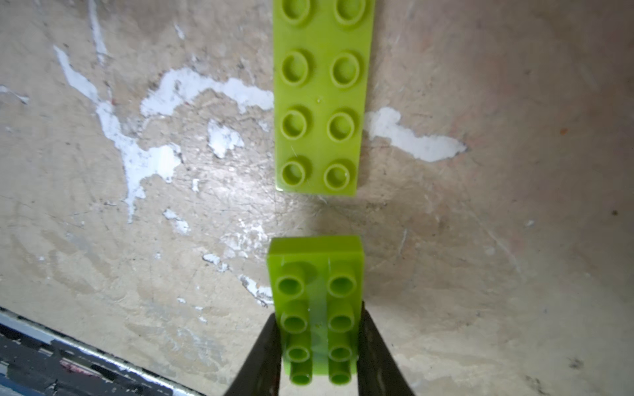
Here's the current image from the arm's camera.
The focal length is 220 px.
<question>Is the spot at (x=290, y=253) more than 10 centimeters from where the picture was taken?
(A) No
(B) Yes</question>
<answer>A</answer>
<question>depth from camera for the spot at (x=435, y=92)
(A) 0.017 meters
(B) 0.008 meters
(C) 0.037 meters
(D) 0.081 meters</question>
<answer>D</answer>
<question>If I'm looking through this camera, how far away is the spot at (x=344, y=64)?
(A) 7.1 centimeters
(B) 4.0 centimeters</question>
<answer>A</answer>
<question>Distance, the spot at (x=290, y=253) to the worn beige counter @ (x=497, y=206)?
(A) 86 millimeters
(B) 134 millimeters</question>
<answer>A</answer>
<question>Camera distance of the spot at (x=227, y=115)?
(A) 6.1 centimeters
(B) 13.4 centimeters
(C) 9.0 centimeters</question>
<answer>C</answer>
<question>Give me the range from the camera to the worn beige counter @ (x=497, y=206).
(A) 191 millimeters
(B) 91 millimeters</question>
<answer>B</answer>
